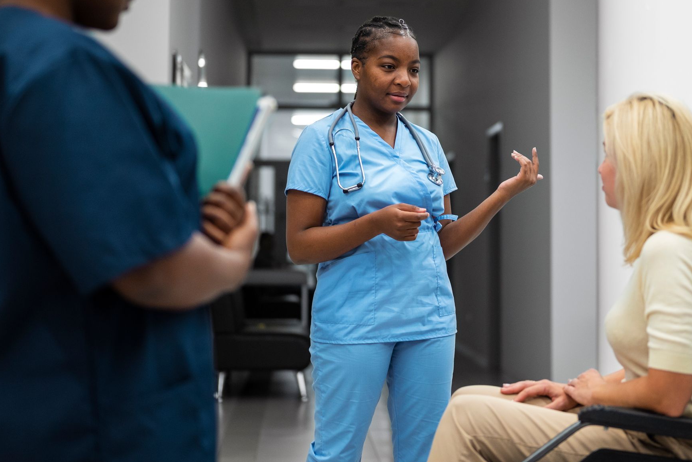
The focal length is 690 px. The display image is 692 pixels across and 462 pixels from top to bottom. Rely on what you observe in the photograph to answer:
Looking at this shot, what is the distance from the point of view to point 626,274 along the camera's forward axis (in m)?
3.98

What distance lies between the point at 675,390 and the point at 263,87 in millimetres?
9333

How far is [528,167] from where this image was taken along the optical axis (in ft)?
5.72

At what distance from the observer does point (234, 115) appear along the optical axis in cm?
81

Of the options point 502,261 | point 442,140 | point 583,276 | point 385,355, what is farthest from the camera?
point 442,140

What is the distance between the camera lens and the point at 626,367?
1415 mm

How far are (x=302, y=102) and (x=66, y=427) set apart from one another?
31.5ft

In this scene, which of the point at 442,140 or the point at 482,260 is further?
the point at 442,140

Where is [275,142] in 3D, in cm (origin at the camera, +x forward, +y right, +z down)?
(1001, -103, -129)

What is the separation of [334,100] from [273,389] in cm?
578

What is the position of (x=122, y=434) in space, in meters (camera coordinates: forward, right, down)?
(0.72, -0.23, 0.21)

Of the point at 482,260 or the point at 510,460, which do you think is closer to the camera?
the point at 510,460

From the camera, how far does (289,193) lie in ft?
5.61

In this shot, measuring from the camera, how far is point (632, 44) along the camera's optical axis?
384cm

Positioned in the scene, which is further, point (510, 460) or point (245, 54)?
point (245, 54)

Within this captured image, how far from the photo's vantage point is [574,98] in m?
4.49

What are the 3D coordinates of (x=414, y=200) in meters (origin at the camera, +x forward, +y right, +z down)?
(1.71, 0.17, -0.08)

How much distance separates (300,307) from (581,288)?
285 cm

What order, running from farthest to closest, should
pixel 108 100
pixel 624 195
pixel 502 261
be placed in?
1. pixel 502 261
2. pixel 624 195
3. pixel 108 100

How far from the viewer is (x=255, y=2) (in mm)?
7687

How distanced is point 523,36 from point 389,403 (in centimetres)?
415

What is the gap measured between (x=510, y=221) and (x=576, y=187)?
1212mm

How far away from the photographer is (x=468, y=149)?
291 inches
